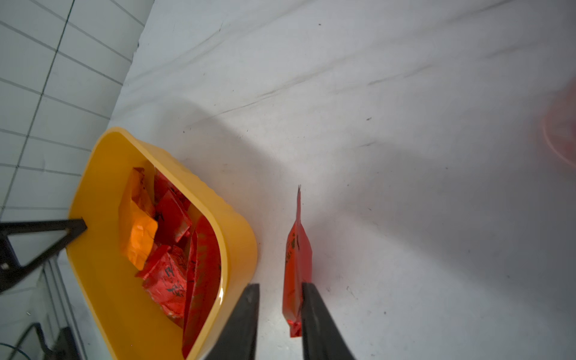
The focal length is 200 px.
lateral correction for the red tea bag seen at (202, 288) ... left 7.4 cm
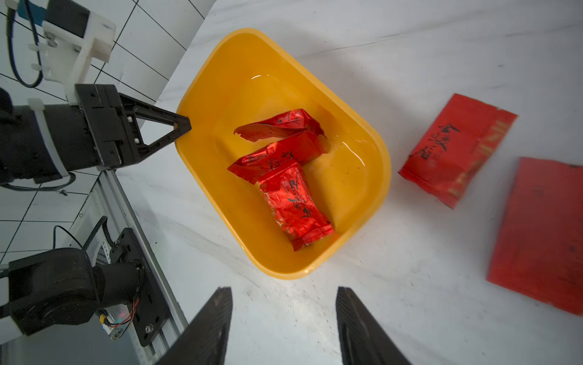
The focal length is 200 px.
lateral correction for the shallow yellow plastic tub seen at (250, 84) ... left 5.5 cm
